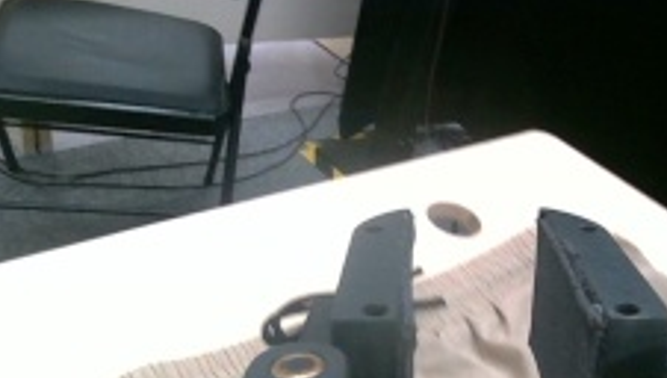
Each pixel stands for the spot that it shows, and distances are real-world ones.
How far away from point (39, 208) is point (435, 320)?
1109mm

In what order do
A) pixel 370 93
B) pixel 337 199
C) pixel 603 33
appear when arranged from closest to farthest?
pixel 337 199
pixel 603 33
pixel 370 93

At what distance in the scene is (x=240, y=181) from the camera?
1665 mm

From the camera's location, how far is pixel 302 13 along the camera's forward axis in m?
1.882

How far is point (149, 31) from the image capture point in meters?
1.285

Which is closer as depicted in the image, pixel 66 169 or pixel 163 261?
pixel 163 261

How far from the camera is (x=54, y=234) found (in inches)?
53.72

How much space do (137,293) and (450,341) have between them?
0.199 metres

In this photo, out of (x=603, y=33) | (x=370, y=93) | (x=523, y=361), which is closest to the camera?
(x=523, y=361)

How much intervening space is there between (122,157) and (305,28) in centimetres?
65.1

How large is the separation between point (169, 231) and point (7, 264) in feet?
0.322

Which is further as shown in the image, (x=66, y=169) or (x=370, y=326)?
(x=66, y=169)

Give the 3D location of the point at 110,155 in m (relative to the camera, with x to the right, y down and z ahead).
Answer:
(-0.535, -0.080, 1.636)

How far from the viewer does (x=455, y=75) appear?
5.329 feet

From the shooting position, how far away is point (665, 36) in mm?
1182

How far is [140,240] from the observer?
439 mm

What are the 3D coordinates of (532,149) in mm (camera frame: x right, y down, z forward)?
(222, -44, 692)

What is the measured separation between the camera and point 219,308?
40.1 centimetres

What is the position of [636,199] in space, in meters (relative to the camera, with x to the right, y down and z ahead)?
(0.322, 0.010, 0.646)

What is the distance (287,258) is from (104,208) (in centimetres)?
110.9

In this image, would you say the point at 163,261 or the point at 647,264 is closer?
the point at 163,261

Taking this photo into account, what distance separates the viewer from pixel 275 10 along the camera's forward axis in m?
1.821

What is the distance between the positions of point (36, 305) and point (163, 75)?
0.827 metres
